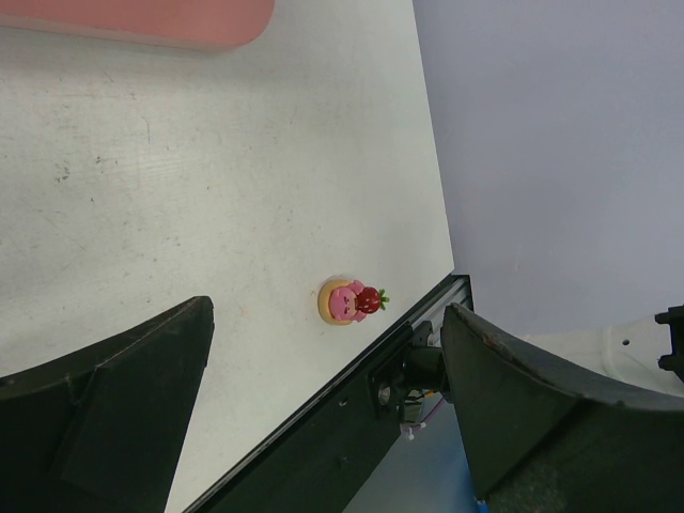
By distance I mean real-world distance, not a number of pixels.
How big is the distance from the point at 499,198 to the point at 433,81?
0.252 m

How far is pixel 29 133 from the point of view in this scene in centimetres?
25.3

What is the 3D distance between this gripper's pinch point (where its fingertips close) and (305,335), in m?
0.312

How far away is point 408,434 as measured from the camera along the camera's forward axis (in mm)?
621

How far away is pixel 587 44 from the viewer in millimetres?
641

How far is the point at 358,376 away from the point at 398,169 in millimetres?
315

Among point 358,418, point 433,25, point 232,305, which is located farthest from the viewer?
point 433,25

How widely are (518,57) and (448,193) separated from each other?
0.858 feet

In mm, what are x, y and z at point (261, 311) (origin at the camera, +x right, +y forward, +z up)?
(-75, 402, -48)

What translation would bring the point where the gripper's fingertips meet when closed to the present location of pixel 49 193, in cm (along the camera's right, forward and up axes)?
(-17.7, 11.1, 5.9)

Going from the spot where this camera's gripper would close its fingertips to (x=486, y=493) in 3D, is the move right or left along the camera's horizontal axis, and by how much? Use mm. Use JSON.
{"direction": "right", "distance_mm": 41}

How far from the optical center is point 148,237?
0.312m

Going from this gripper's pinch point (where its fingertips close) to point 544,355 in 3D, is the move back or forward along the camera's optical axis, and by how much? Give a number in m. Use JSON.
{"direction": "back", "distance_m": 0.055}

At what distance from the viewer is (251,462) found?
385mm

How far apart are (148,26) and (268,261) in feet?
0.707

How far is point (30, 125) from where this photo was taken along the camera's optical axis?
25.3cm

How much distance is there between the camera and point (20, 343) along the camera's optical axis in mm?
245

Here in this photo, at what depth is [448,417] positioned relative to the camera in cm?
76.5

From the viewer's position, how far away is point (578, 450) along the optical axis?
0.209 ft

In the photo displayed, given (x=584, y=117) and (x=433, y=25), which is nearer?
(x=584, y=117)

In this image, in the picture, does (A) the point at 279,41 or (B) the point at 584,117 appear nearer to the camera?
(A) the point at 279,41

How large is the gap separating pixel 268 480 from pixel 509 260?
1.962ft

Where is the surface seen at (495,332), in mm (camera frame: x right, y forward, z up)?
(41, 110, -19)

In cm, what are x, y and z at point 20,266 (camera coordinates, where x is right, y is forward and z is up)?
(-18.9, 24.7, -0.3)

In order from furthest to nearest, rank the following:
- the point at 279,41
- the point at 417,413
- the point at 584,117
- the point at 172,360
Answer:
the point at 584,117 > the point at 417,413 > the point at 279,41 > the point at 172,360

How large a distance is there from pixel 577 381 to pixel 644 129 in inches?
28.60
